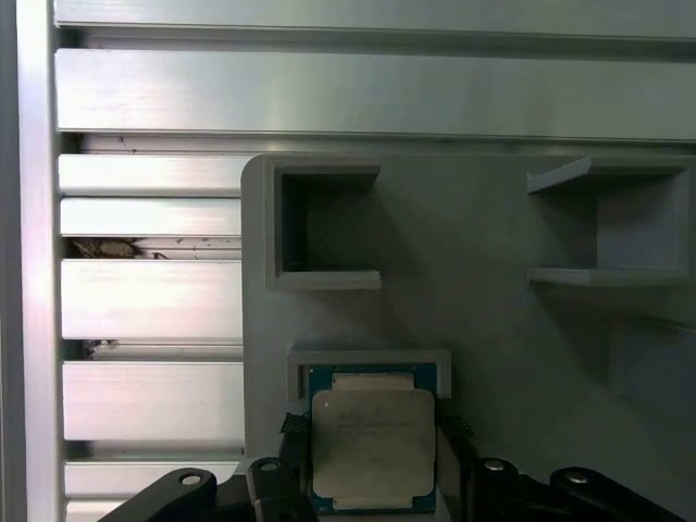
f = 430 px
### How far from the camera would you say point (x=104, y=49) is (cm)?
About 16.1 centimeters

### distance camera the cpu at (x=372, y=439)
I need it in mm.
About 142 millimeters

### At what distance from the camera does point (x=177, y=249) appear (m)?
About 0.167 meters

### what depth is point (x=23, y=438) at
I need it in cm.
About 16.6 centimeters

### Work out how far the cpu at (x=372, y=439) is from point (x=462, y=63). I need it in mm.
About 143 millimeters

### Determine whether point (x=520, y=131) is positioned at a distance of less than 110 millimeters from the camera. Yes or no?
No

